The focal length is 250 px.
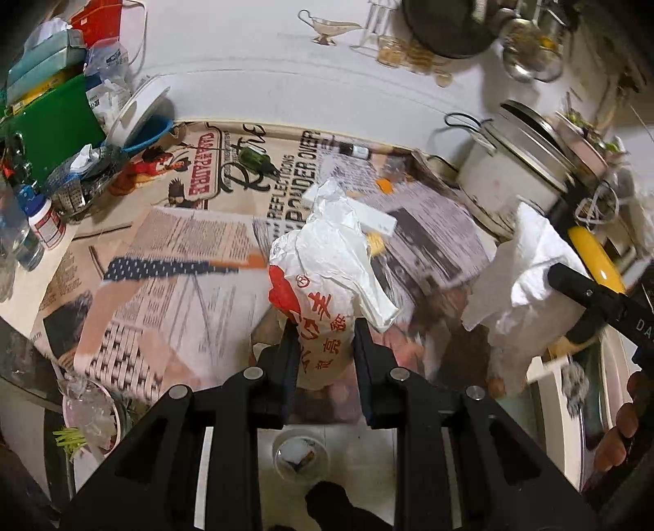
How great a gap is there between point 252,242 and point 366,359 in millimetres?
273

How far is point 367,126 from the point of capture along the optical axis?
51.5 cm

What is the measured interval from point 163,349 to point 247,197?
0.856 ft

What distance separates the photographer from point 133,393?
0.568ft

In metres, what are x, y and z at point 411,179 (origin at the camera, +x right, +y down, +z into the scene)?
(0.193, -0.193, 0.534)

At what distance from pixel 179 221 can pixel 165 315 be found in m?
0.151

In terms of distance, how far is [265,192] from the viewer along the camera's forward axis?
0.394m

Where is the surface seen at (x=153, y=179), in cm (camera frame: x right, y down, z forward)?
(-32.2, -15.6, 36.4)

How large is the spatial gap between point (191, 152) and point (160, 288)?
33.3 centimetres

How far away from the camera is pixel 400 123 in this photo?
508 mm

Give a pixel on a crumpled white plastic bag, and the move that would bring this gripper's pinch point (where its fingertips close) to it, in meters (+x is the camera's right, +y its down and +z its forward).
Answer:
(327,266), offset (0.000, -0.034, -0.017)

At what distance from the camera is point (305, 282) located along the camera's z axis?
0.345 feet

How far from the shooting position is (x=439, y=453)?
43 millimetres

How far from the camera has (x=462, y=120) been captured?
1.591 feet

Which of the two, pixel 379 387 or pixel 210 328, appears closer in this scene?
pixel 379 387

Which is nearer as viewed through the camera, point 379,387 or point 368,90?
point 379,387

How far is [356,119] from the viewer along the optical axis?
503mm

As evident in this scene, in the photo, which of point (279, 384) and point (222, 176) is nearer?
point (279, 384)
